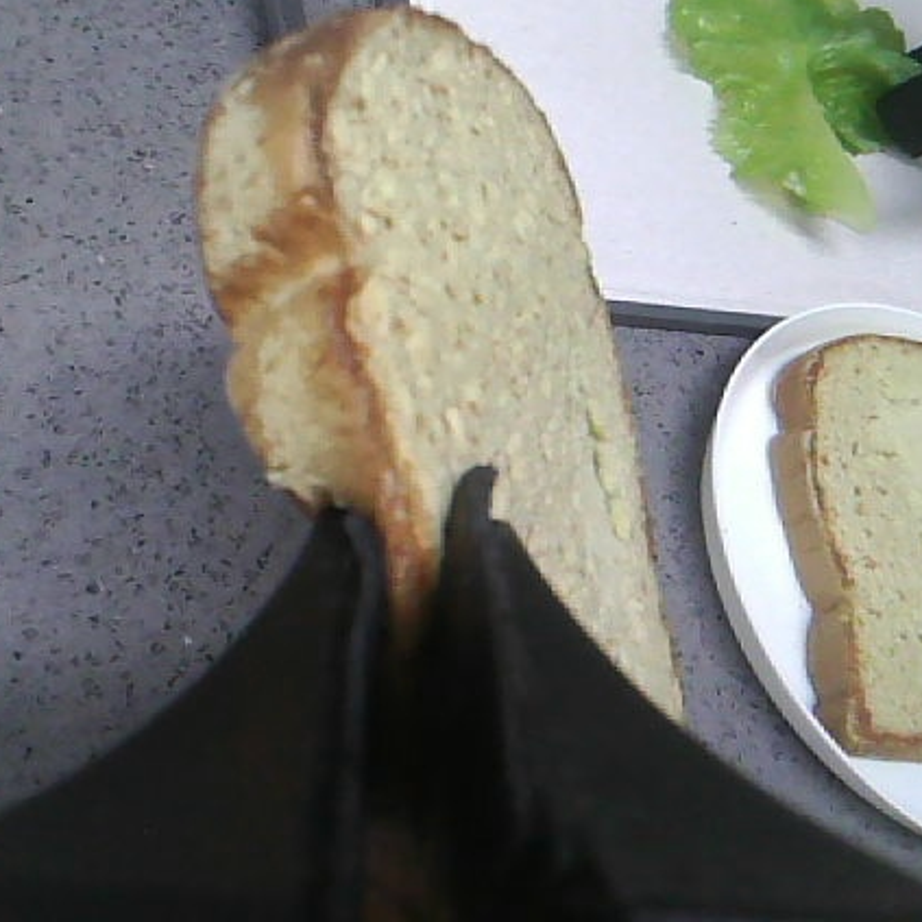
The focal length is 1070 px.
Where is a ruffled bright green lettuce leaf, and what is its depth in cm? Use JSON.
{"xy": [798, 62], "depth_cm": 44.1}
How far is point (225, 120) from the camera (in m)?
0.126
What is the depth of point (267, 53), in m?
0.130
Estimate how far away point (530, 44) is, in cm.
41.6
